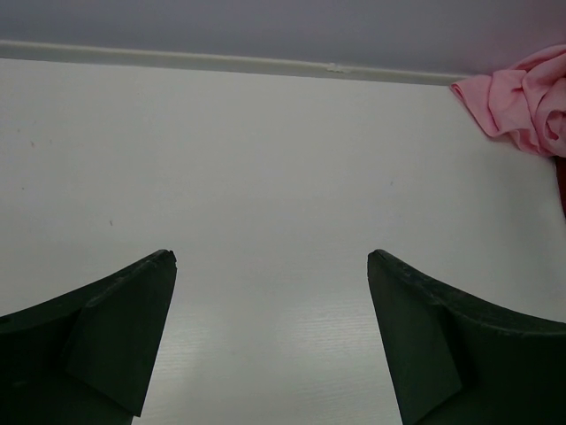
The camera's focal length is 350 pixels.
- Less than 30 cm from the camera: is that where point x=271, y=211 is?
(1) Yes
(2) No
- (2) No
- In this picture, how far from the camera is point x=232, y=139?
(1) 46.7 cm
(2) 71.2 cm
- (1) 46.7 cm
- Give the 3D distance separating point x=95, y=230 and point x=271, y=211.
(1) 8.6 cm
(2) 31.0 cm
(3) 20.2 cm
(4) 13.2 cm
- (3) 20.2 cm
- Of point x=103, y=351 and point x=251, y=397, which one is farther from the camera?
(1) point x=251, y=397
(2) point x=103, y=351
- (1) point x=251, y=397
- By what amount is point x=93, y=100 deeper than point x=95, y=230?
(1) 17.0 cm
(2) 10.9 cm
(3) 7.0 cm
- (3) 7.0 cm
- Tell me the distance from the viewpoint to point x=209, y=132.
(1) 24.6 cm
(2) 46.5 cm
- (2) 46.5 cm
